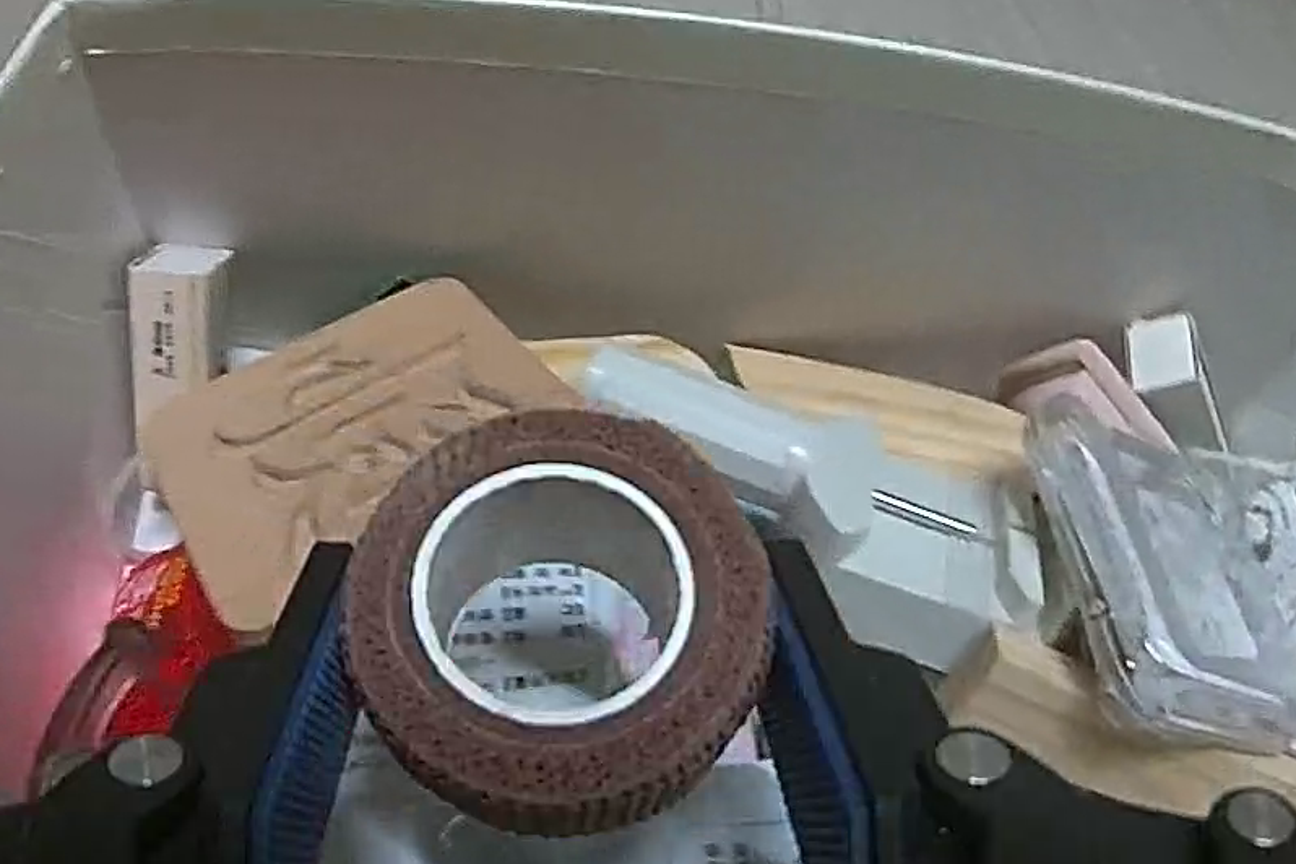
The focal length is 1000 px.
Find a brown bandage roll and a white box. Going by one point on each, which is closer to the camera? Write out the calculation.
Brown bandage roll: pixel (617, 497), depth ≈ 10.8 cm
White box: pixel (707, 182), depth ≈ 19.0 cm
Compare the depths: 10.8 < 19.0
Answer: brown bandage roll
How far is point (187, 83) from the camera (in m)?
0.175
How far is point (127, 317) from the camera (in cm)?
20.4
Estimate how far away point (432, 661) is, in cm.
9.3
